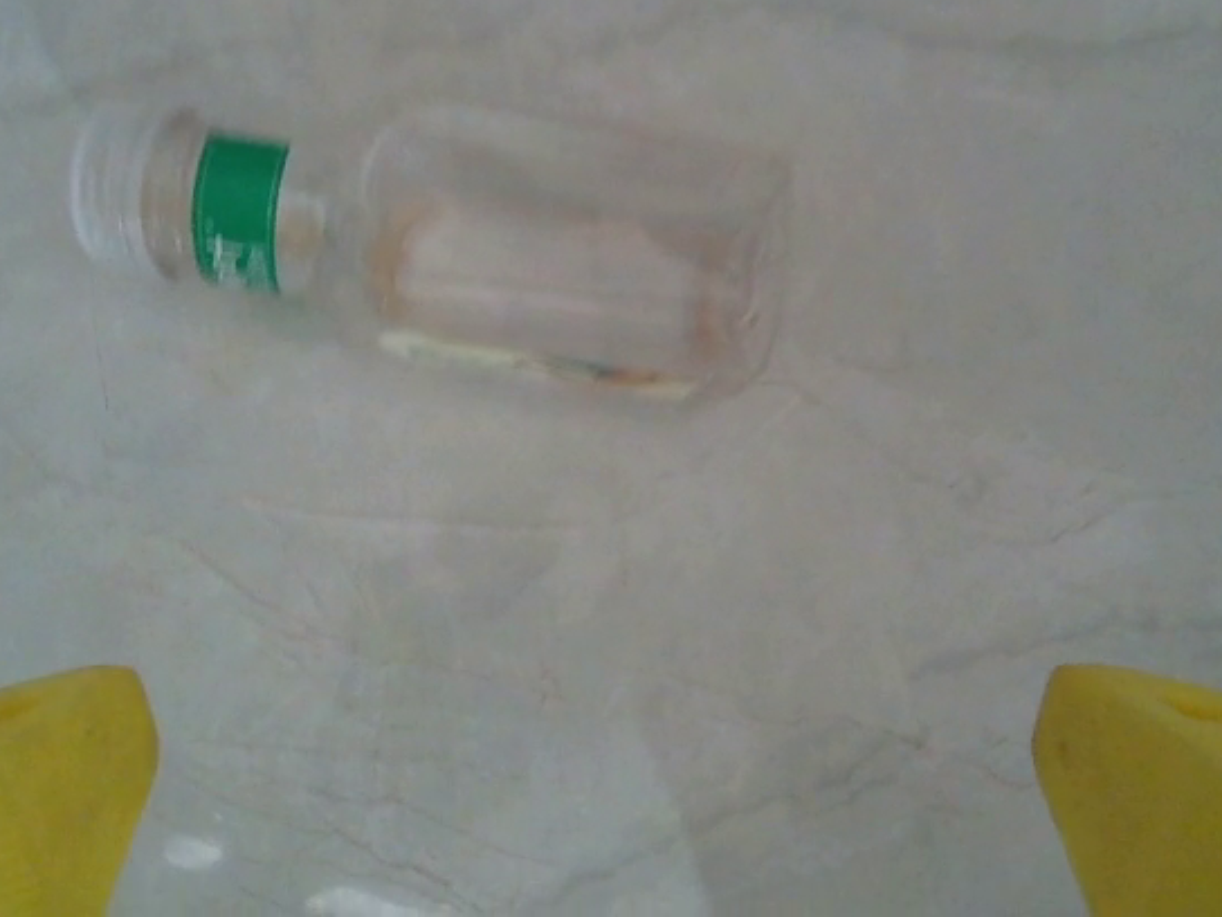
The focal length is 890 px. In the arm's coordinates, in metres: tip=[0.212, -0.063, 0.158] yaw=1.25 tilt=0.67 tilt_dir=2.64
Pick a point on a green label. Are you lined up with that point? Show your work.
Green label: pixel (236, 174)
Spot straight below the gripper: (515, 625)
Error right in the image ≈ -0.066 m
Error up in the image ≈ 0.099 m
Image right, in the arm's axes = (cos(yaw), sin(yaw)) = (cos(1.25), sin(1.25)) = (0.315, 0.949)
Image up, in the arm's axes = (-sin(yaw), cos(yaw)) = (-0.949, 0.315)
Move = error right × image right + error up × image up = -0.066 × (0.315, 0.949) + 0.099 × (-0.949, 0.315) = (-0.115, -0.031) m
New position = tip + move = (0.212, -0.063) + (-0.115, -0.031) = (0.097, -0.094) m
Distance to move = √((-0.115)² + (-0.031)²) = 0.119 m
Lined up (within 0.02 m)? 0.119 ≥ 0.02, so no
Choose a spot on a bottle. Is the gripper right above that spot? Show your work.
Bottle: pixel (603, 255)
Spot straight below the gripper: (515, 625)
Error right in the image ≈ 0.020 m
Error up in the image ≈ 0.094 m
Image right, in the arm's axes = (cos(yaw), sin(yaw)) = (cos(1.25), sin(1.25)) = (0.315, 0.949)
Image up, in the arm's axes = (-sin(yaw), cos(yaw)) = (-0.949, 0.315)
Move = error right × image right + error up × image up = 0.020 × (0.315, 0.949) + 0.094 × (-0.949, 0.315) = (-0.083, 0.049) m
New position = tip + move = (0.212, -0.063) + (-0.083, 0.049) = (0.129, -0.014) m
Distance to move = √((-0.083)² + 0.049²) = 0.096 m
Lined up (within 0.02 m)? 0.096 ≥ 0.02, so no
